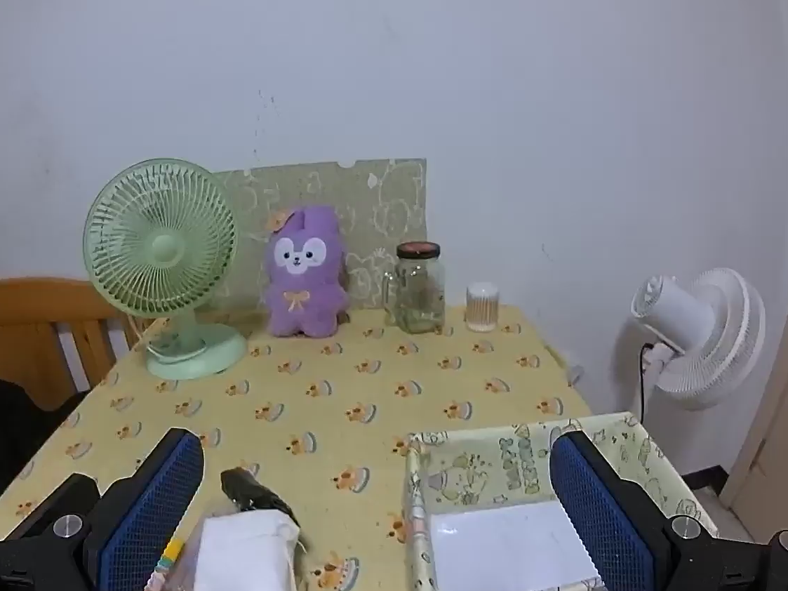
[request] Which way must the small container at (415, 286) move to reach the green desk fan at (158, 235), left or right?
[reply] left
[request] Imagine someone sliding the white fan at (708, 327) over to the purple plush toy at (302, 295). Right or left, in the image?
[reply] left
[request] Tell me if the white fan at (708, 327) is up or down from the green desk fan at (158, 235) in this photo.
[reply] down
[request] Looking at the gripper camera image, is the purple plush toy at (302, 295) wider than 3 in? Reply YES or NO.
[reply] YES
